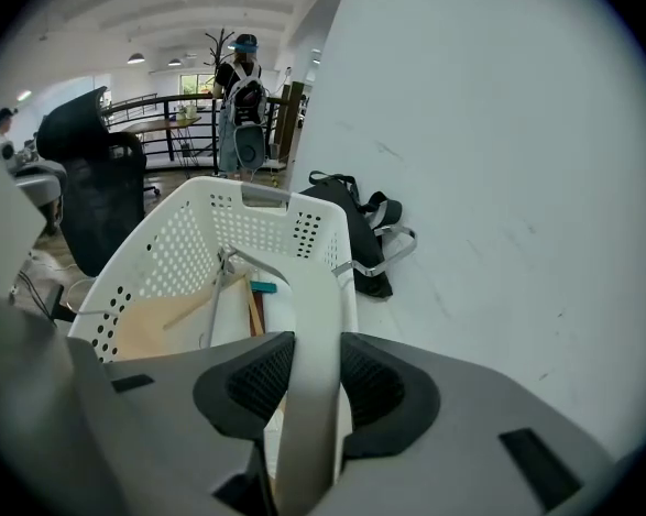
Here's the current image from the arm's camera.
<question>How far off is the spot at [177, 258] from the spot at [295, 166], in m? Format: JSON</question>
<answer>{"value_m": 1.139}</answer>
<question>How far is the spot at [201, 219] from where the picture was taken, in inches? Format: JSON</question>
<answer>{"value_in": 10.1}</answer>
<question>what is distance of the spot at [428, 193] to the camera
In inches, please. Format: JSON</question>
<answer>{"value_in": 11.5}</answer>
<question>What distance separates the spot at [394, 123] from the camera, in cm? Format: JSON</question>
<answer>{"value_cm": 33.8}</answer>
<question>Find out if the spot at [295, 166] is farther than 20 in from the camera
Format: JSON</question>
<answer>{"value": true}</answer>
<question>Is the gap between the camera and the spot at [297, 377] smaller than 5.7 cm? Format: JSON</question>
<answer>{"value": false}</answer>
